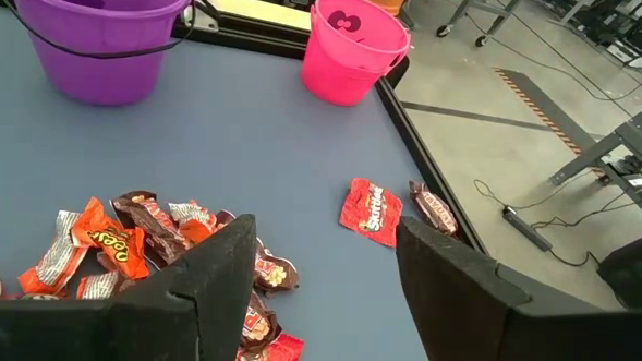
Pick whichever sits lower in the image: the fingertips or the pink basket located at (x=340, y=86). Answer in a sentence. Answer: In the image, the fingertips appear lower than the pink basket located at (x=340, y=86).
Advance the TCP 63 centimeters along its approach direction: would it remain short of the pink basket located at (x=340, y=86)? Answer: no
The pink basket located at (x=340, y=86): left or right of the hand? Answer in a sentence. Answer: With respect to the fingers, the pink basket located at (x=340, y=86) is located on the right.
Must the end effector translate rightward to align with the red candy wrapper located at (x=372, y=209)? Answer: yes
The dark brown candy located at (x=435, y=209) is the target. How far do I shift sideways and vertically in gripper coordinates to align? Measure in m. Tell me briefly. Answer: It's 0.164 meters to the right and 0.150 meters down.
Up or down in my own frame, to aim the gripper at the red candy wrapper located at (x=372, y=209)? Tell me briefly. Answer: You'd move down.
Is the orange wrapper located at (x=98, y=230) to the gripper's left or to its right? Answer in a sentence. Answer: With the gripper as reference, the orange wrapper located at (x=98, y=230) sits to the left.
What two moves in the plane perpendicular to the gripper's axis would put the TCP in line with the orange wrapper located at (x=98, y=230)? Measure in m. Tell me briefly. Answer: It's 0.164 meters to the left and 0.086 meters down.
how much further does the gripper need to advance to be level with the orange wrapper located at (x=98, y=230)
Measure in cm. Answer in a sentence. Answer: In the pointing direction, the distance still to close between the jaws and the orange wrapper located at (x=98, y=230) is 14.1 centimeters.
